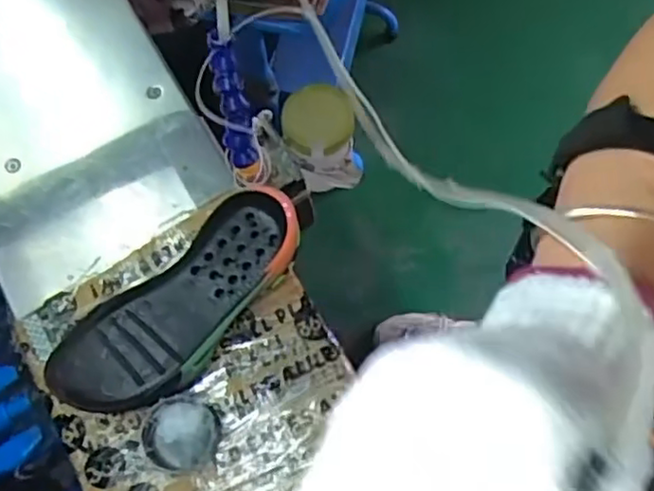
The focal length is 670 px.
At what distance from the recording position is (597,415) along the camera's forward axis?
170 millimetres

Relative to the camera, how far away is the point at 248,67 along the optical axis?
1.10m

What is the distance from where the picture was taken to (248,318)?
0.60 m

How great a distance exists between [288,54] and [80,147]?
53.0 centimetres

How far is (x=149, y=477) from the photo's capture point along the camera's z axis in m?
0.56

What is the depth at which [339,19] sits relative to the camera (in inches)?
44.37

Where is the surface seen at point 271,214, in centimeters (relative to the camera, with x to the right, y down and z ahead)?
(-5.0, -2.8, 60.1)

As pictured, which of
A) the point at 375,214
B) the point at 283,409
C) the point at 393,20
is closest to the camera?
the point at 283,409

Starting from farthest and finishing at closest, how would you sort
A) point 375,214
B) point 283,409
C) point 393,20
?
1. point 393,20
2. point 375,214
3. point 283,409

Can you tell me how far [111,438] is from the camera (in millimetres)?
572

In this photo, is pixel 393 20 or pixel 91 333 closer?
pixel 91 333

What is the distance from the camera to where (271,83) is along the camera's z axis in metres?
1.21

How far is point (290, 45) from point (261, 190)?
0.70 m

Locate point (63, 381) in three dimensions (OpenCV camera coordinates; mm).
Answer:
(-217, 112, 553)

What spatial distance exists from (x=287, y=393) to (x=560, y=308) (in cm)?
38.2

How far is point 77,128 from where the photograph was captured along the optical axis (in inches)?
56.17

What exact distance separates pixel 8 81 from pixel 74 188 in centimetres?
78.2

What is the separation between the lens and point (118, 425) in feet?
1.88

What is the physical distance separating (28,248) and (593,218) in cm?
53.2

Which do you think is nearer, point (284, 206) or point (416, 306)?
point (284, 206)

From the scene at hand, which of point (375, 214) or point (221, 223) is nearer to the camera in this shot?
point (221, 223)

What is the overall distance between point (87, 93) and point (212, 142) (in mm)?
825

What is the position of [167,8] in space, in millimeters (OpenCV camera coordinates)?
(-242, -360, 1017)
